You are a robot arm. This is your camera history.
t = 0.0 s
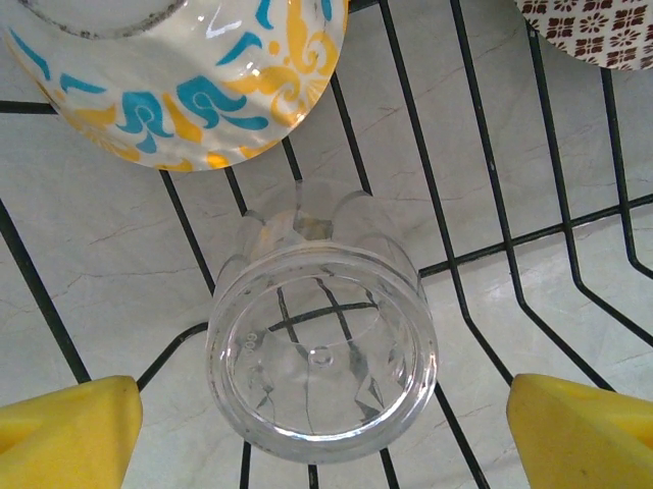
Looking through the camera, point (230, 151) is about 14.5cm away.
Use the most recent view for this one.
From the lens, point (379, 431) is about 9.7cm away.
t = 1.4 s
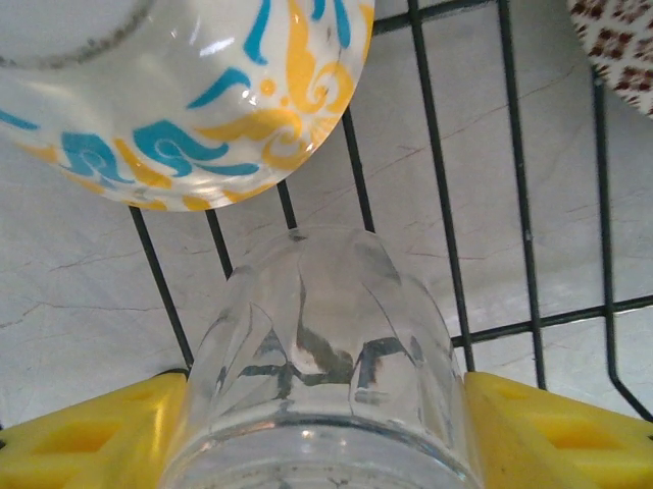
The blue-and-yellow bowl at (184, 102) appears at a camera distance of 8.0cm.
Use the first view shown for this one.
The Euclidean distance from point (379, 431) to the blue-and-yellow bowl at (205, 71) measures 10.3cm.
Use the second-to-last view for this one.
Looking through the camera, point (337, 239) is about 10.1cm away.
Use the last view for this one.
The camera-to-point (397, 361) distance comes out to 7.3cm.
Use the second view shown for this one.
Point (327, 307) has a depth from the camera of 8.3cm.
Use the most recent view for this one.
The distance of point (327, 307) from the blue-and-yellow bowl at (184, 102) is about 5.0cm.
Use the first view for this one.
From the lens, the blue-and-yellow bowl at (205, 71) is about 10.8cm away.
